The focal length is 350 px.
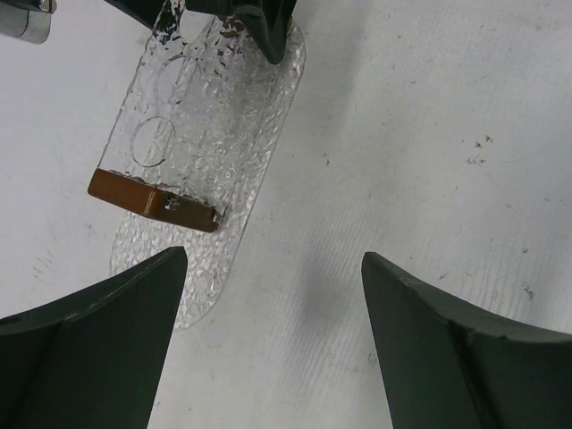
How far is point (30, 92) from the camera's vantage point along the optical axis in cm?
39.2

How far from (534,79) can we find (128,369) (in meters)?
0.279

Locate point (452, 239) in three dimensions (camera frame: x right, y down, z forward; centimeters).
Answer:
(11.0, 1.4, 22.8)

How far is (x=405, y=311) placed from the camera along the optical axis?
3.81 inches

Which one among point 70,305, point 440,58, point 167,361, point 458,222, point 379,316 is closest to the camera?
point 70,305

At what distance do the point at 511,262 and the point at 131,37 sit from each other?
390 mm

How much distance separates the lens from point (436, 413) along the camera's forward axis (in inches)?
3.02

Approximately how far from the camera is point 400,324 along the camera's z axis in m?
0.100

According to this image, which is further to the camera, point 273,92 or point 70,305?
point 273,92

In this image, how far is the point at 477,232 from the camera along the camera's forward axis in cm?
22.4

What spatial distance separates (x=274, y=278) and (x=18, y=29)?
19.9cm

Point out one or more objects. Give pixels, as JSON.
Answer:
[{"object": "tray", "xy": [214, 108]}]

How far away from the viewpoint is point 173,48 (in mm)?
238

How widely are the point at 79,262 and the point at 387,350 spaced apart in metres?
0.310

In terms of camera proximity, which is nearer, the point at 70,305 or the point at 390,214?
the point at 70,305

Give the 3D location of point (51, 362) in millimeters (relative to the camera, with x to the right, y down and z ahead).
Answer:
(-45, 28, 67)

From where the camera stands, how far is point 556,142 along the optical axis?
0.218 metres

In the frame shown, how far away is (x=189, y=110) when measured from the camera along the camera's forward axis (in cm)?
23.2
